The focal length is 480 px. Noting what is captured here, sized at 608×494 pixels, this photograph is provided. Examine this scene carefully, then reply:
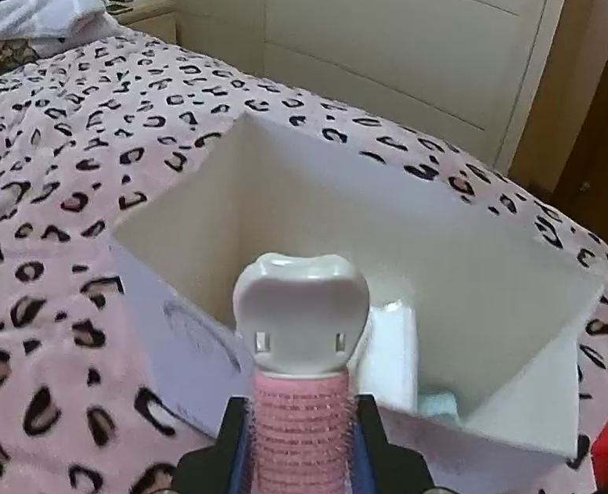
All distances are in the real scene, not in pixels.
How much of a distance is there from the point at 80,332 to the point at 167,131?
0.31 m

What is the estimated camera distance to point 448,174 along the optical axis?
53.4 centimetres

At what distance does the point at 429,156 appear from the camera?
55.2cm

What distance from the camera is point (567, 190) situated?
1400mm

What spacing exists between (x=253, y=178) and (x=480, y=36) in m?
0.93

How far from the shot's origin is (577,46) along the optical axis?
1.07 meters

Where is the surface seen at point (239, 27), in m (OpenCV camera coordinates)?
(-0.206, -0.719, 1.448)

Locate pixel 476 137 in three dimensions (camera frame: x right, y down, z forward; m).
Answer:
(0.414, -0.269, 1.094)

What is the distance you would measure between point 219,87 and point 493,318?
56.2 cm

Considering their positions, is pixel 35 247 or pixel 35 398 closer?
pixel 35 398

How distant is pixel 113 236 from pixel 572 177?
153.0 centimetres

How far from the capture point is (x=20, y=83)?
2.359 feet

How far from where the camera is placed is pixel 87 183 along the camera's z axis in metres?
0.48

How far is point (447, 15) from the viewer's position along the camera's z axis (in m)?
0.98

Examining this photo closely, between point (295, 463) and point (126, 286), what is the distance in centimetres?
12.3

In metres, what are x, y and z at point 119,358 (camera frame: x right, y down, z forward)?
(-0.132, 0.078, 0.321)

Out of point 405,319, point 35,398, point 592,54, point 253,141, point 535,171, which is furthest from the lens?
point 535,171

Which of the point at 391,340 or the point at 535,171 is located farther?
the point at 535,171

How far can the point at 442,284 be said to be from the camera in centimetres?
24.6

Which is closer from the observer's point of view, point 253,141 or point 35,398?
point 253,141

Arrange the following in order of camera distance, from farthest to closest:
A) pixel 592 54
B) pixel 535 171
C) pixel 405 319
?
1. pixel 535 171
2. pixel 592 54
3. pixel 405 319

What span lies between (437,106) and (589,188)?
0.64 meters

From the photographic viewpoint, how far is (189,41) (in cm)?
165.2
